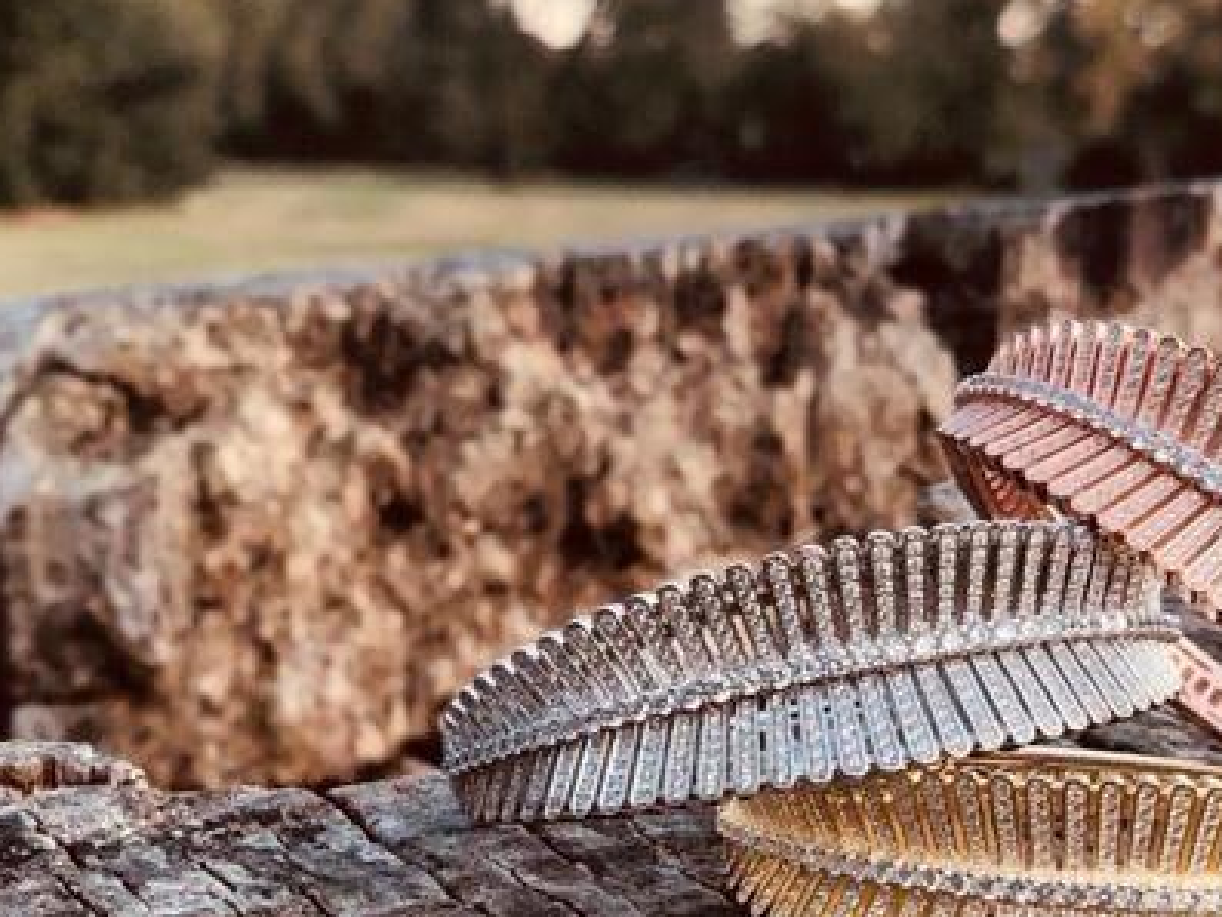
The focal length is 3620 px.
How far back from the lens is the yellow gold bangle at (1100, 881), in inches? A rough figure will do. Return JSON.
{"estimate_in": 12}
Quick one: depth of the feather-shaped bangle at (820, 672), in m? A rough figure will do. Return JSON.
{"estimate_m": 0.31}
